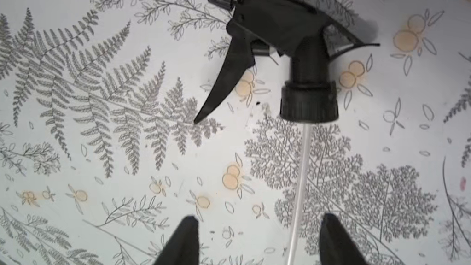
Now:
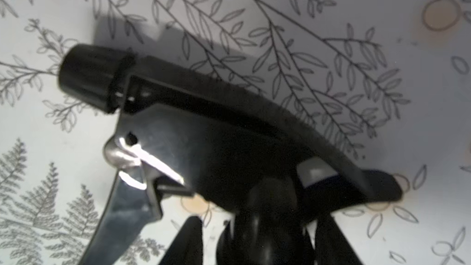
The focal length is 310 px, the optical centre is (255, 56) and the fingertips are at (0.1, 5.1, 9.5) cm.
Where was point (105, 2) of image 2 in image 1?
out of view
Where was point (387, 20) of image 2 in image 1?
out of view
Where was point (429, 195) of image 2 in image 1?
[376, 75]
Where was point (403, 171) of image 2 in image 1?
[360, 58]
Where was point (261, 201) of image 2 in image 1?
[304, 48]
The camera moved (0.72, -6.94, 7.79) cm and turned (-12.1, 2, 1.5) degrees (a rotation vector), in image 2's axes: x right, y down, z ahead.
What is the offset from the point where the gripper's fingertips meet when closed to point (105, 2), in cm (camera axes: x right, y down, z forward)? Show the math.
In image 1: out of view, so can't triangulate
Depth: about 8.2 cm
Right of the camera = (x - centre x) * depth / focal length = (105 - 255) * 8.2 / 310 = -4.0 cm
Down from the camera = (y - centre y) * depth / focal length = (2 - 56) * 8.2 / 310 = -1.4 cm
Offset = (right, down, depth) - fingertips = (-4.0, -1.4, 8.2) - (0.1, 5.1, 9.5) = (-4.1, -6.5, -1.3) cm
Between the fingers? no
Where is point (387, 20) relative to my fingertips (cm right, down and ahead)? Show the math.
In image 1: out of view, so can't triangulate
Depth: about 7.7 cm
Right of the camera = (x - centre x) * depth / focal length = (387 - 255) * 7.7 / 310 = 3.3 cm
Down from the camera = (y - centre y) * depth / focal length = (20 - 56) * 7.7 / 310 = -0.9 cm
Offset = (right, down, depth) - fingertips = (3.3, -0.9, 7.7) - (0.1, 5.1, 9.5) = (3.2, -6.0, -1.8) cm
Between the fingers? no
